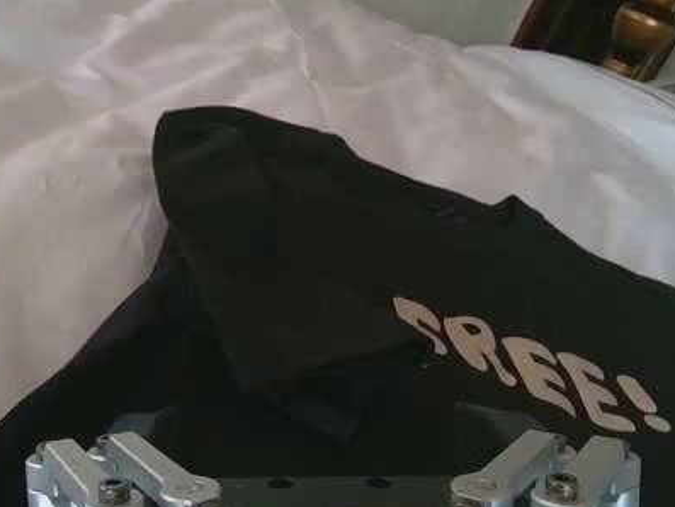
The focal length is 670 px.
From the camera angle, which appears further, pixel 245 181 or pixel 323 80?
pixel 323 80

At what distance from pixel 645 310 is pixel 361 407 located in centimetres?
32.6

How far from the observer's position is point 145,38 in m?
0.620

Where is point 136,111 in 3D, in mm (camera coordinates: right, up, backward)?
(-146, 103, -479)

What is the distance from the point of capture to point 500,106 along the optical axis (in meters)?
1.053

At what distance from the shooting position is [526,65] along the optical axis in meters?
1.545

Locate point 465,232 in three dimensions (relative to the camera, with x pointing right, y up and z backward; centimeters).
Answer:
(9.0, 1.5, -48.9)

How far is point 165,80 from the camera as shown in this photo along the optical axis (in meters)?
0.553

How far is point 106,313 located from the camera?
0.260 meters

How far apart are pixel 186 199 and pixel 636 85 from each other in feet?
4.016

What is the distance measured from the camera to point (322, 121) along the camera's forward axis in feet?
1.917

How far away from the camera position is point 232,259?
0.287m

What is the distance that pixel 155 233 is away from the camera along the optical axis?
324 mm

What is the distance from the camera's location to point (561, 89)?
1.413m

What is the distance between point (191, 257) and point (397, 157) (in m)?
0.357

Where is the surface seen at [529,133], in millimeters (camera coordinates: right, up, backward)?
(246, 154, -890)

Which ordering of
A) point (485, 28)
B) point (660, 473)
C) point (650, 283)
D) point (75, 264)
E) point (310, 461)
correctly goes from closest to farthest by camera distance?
point (310, 461), point (75, 264), point (660, 473), point (650, 283), point (485, 28)

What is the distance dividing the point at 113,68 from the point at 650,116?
0.991m

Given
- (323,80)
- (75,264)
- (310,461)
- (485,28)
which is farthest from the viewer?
(485,28)

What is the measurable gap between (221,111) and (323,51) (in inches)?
17.59

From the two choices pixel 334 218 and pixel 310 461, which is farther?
pixel 334 218

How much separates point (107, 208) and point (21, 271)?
0.243 ft

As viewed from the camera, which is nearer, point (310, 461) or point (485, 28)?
point (310, 461)
